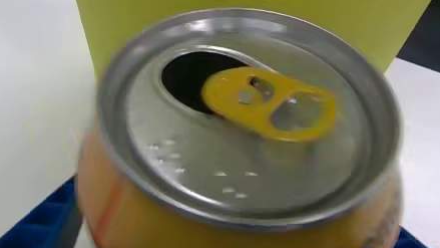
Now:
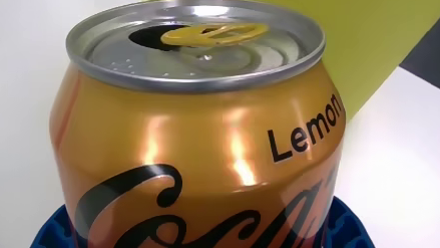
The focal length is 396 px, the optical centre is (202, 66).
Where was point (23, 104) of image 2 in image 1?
out of view
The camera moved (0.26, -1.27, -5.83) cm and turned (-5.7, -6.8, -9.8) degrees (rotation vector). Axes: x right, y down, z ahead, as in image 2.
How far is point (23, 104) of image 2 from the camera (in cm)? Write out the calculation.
Same point in image 1: out of view, so can't triangulate
Estimated depth ≈ 26.4 cm
